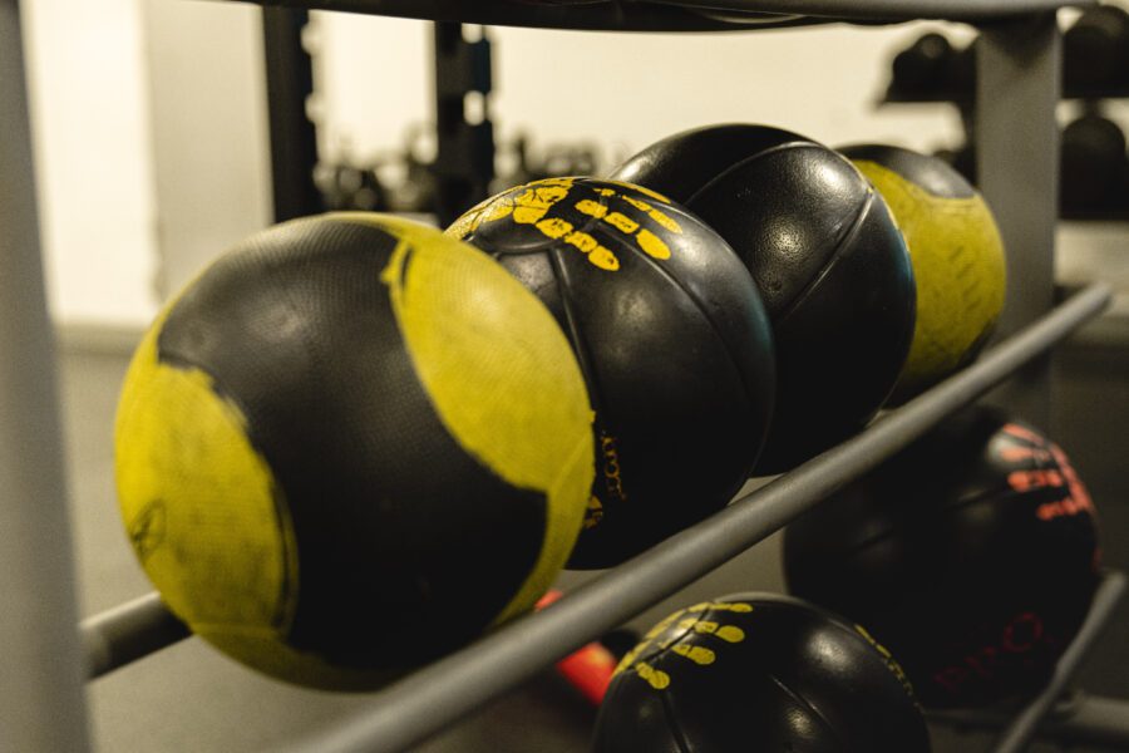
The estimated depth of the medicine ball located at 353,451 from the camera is 0.978m.
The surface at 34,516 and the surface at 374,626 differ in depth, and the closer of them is the surface at 34,516.
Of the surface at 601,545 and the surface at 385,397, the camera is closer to the surface at 385,397.
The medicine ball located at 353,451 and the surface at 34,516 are 0.178m apart.
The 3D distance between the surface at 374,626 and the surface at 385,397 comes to 0.121m.
